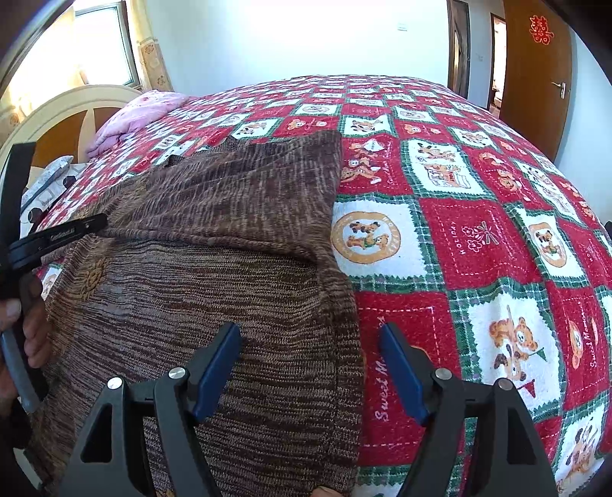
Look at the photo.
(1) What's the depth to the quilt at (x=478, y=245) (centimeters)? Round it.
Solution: About 14 centimeters.
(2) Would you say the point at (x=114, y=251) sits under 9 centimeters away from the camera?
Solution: No.
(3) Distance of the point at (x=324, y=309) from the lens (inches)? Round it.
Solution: About 5 inches.
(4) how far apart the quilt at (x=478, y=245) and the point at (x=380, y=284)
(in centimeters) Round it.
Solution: About 9 centimeters.
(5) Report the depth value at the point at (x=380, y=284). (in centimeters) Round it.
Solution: About 14 centimeters.
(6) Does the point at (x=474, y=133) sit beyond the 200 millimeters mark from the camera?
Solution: Yes.
